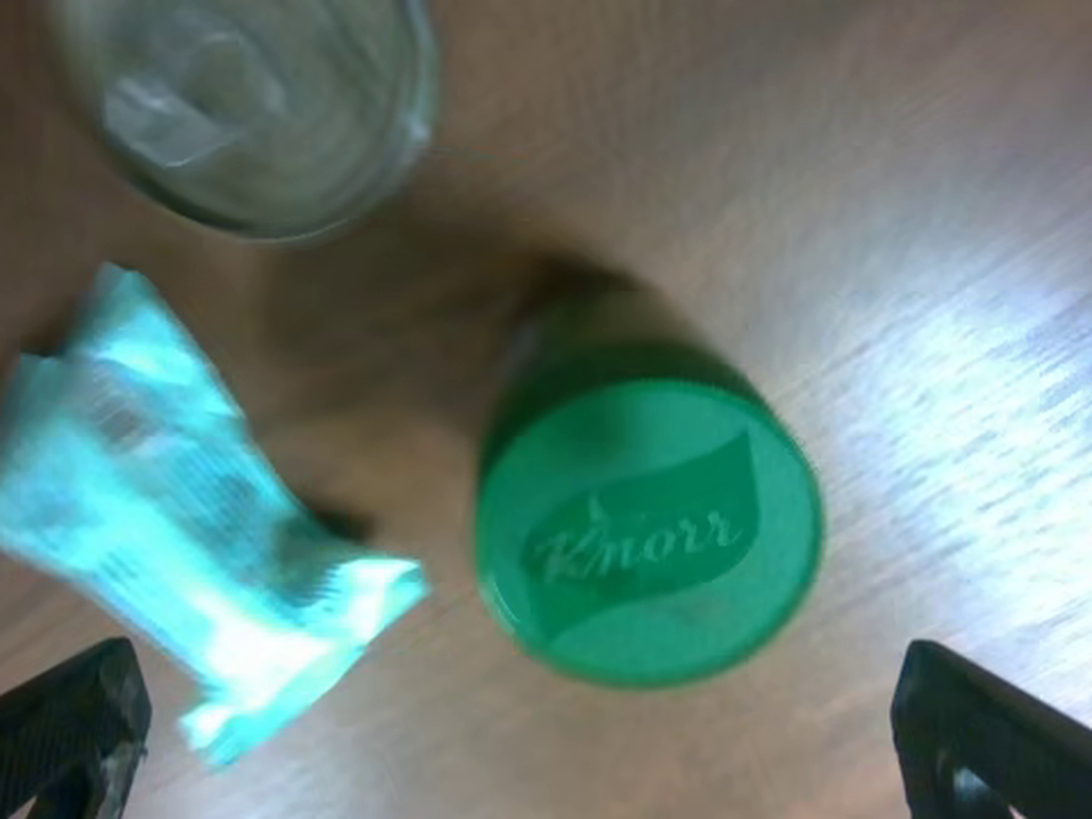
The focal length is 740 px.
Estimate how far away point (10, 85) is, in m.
0.19
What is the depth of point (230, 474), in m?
0.21
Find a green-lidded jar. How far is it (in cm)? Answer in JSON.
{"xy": [649, 519], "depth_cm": 13.6}
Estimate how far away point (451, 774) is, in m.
0.27
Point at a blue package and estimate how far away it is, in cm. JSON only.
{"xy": [133, 497], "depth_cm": 18.8}
